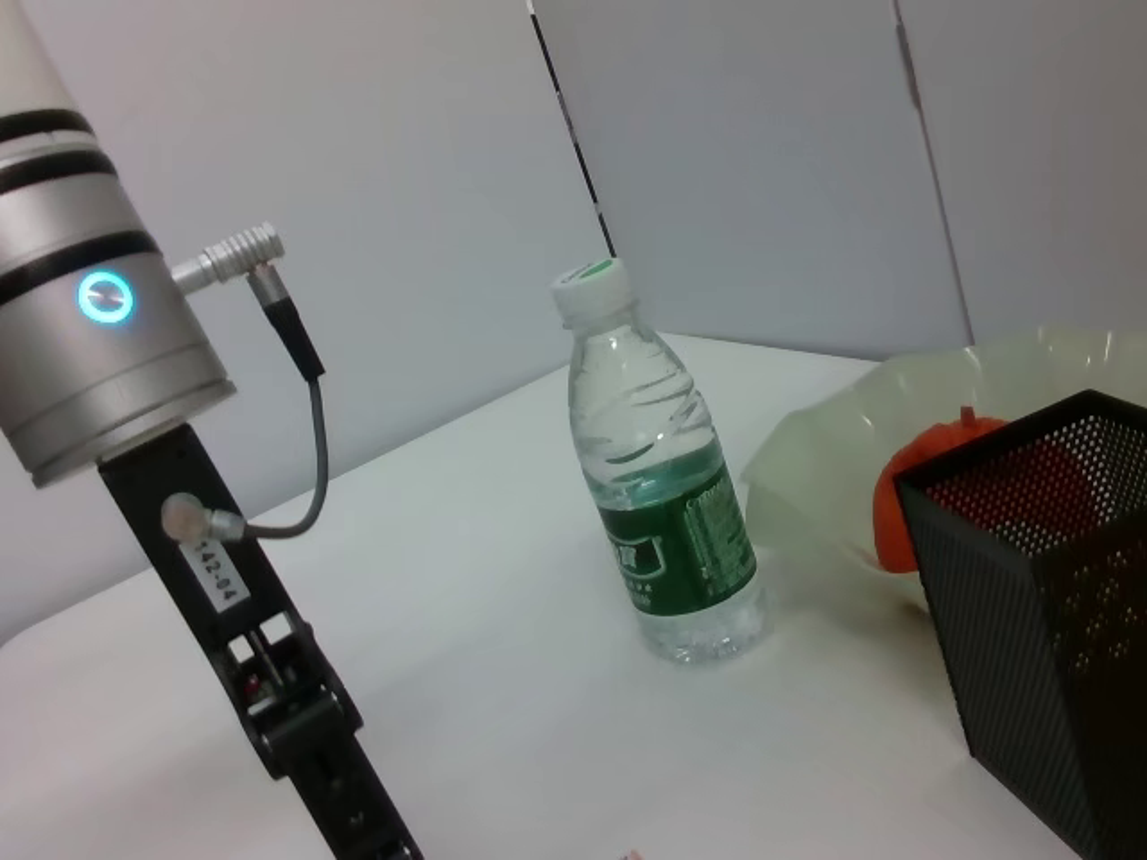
Need the bottle's length. 17.7 cm
How much is the width of the bottle? 5.8 cm
Based on this photo, what's the distance between the bottle at (662, 486) and the pen holder at (1049, 611)? 18.7 cm
The pen holder vs the fruit plate, which is nearer the lens? the pen holder
